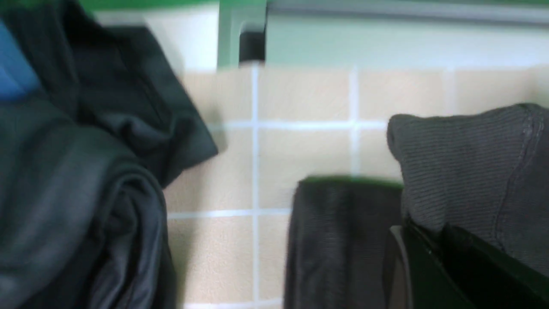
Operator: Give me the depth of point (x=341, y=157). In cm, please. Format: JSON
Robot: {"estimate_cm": 18.2}
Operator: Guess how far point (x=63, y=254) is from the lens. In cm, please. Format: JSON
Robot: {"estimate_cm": 12.4}
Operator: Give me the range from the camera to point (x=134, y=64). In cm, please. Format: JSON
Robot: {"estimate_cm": 17.3}
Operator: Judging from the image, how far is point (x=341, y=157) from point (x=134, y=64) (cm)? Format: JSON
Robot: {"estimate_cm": 10.3}
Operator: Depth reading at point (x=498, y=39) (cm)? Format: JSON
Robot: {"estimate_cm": 19.7}
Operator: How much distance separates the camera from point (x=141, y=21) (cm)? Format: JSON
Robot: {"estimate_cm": 18.2}
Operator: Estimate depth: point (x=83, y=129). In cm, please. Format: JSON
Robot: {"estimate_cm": 13.6}
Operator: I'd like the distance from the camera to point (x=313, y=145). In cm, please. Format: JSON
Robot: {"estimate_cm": 18.2}
